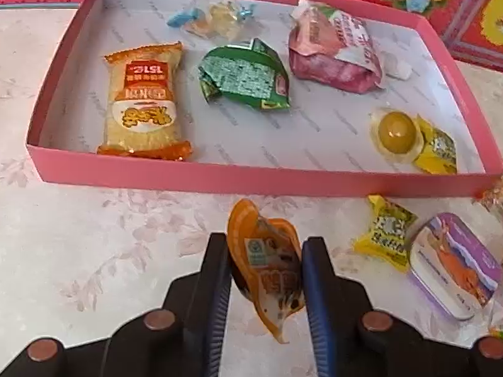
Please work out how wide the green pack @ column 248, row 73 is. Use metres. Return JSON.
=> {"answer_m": 0.052}
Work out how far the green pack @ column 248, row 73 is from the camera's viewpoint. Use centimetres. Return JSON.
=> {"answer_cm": 22.5}
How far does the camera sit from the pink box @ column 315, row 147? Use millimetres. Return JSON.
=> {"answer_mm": 237}
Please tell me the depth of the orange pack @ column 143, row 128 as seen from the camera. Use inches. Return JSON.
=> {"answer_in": 7.5}
